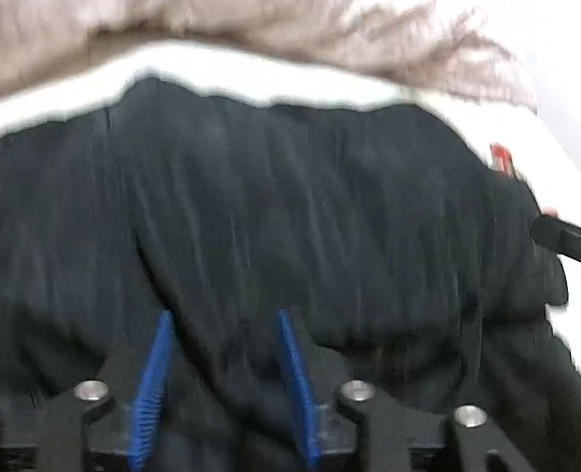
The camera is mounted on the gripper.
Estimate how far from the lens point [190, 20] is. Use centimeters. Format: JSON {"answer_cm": 44.3}
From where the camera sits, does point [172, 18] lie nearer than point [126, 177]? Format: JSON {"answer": false}
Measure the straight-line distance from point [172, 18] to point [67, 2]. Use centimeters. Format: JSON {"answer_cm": 18.2}
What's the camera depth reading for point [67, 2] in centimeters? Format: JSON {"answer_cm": 27.2}
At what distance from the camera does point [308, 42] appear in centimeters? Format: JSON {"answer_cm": 49.5}
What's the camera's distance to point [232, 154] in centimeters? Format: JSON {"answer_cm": 19.8}
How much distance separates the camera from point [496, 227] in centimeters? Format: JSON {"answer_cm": 25.0}
